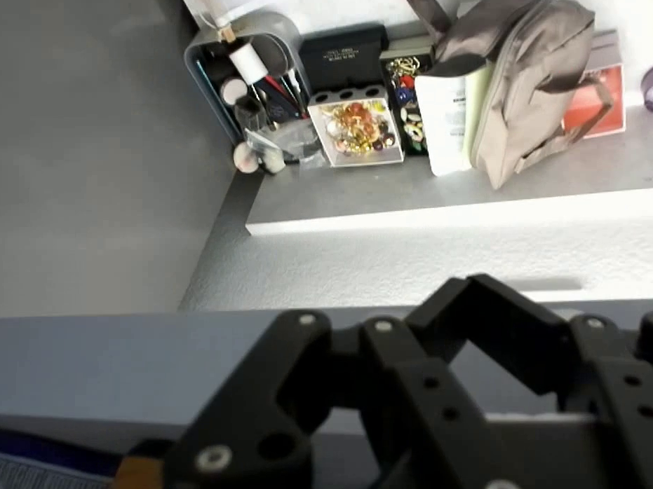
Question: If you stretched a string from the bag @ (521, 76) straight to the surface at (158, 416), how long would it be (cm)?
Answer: ~41.5 centimeters

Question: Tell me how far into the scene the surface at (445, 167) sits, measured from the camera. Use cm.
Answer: ~66.1 centimeters

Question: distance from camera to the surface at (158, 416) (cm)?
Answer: ~23.5 centimeters

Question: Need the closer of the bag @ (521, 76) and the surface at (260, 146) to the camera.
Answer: the bag @ (521, 76)

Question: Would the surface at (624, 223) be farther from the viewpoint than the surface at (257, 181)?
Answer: no

